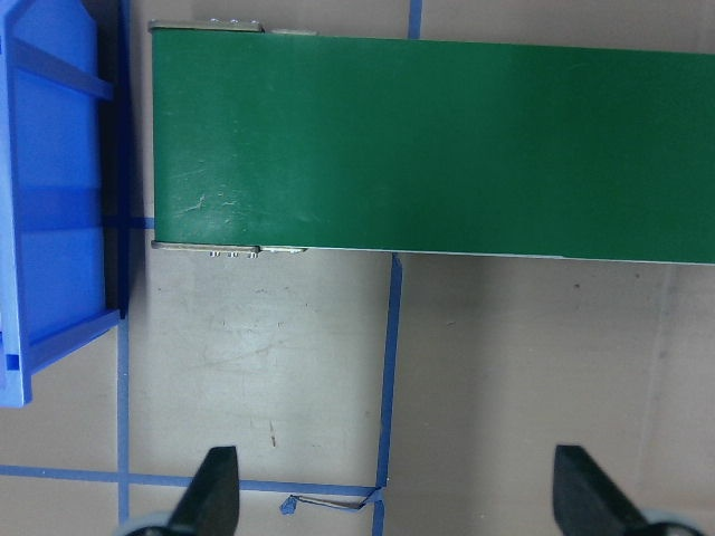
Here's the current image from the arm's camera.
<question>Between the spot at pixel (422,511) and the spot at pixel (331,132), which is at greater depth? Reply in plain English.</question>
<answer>The spot at pixel (422,511), by depth.</answer>
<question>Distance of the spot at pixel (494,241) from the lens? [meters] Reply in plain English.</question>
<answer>It's 0.384 metres away.</answer>
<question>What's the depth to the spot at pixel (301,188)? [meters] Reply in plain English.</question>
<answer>The depth is 0.378 metres.</answer>
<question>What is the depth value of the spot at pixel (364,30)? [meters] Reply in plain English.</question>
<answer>I'd say 0.428 metres.</answer>
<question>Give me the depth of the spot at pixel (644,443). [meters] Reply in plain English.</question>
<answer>Looks like 0.480 metres.</answer>
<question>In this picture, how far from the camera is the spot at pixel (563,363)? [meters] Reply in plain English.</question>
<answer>Looks like 0.469 metres.</answer>
